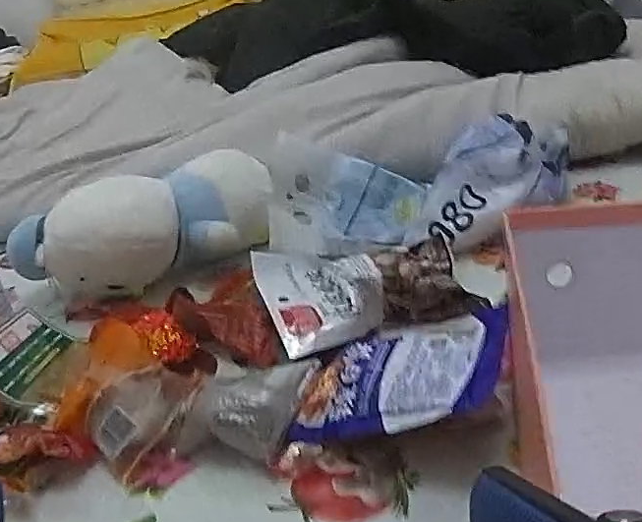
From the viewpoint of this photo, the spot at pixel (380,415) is 436 millimeters away.
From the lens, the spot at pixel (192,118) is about 906 millimeters away.
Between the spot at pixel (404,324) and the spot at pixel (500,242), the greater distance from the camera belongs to the spot at pixel (500,242).
